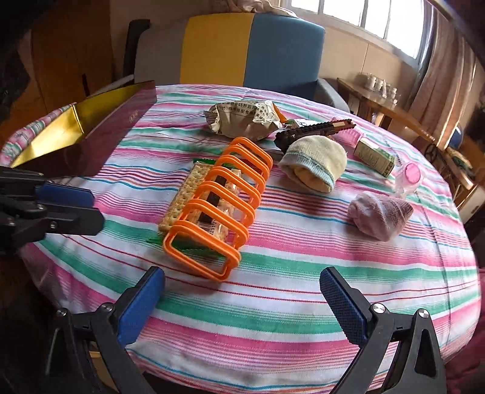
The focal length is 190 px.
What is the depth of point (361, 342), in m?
0.051
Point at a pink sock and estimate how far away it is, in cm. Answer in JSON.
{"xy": [381, 216], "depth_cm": 13.0}
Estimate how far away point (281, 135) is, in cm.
21.0
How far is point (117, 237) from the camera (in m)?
0.136
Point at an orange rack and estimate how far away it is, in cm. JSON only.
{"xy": [231, 255], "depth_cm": 11.0}
